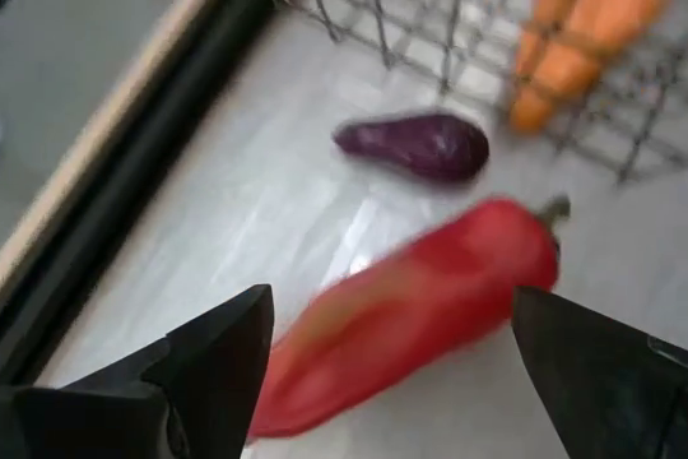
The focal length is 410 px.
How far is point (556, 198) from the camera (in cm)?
15.9
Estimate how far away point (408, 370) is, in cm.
11.9
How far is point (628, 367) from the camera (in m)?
0.066
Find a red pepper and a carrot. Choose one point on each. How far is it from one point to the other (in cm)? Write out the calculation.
Red pepper: pixel (424, 301), depth ≈ 11.8 cm
Carrot: pixel (607, 23), depth ≈ 13.5 cm
Difference across the image ≈ 10.9 cm
Depth difference = 13.5 - 11.8 = 1.7 cm
Total distance = √(difference across the image² + depth difference²) = √(10.9² + 1.7²) = 11.0 cm
